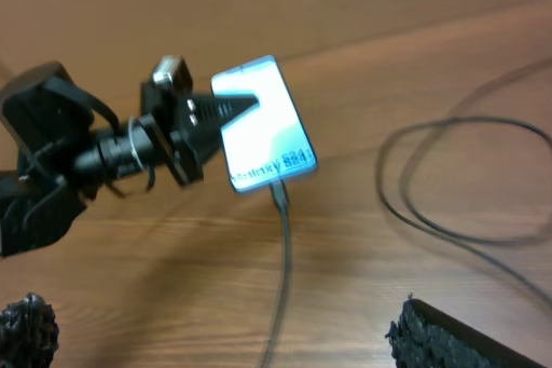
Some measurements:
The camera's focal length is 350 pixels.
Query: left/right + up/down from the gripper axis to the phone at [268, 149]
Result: 31 mm to the right, 25 mm down
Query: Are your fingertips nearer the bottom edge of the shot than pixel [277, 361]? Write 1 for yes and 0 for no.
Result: 0
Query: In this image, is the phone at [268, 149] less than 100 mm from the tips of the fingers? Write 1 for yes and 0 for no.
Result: 0
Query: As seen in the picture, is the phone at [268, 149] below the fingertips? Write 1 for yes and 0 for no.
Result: 0
